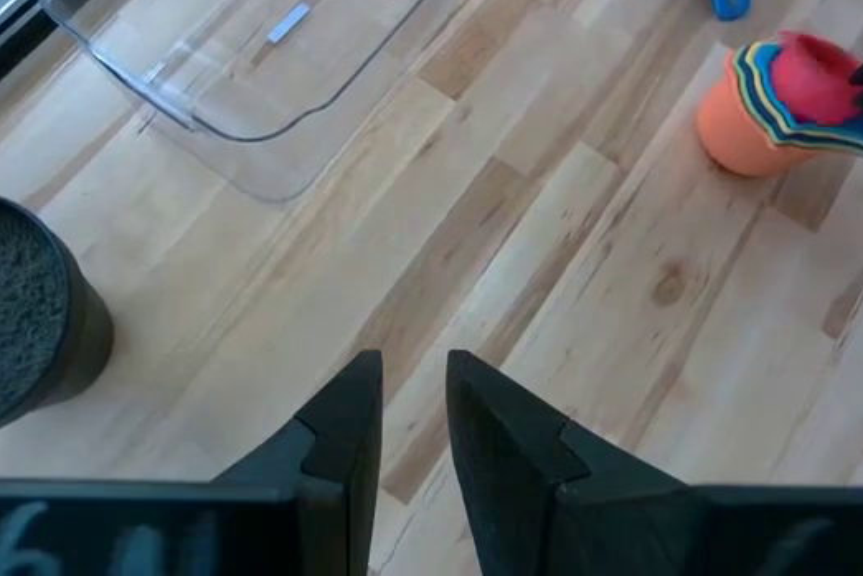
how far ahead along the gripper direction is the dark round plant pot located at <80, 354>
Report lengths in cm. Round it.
I'd say 16 centimeters.
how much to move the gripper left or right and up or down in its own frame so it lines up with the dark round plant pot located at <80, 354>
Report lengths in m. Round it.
Go 0.17 meters left and 0.08 meters down.
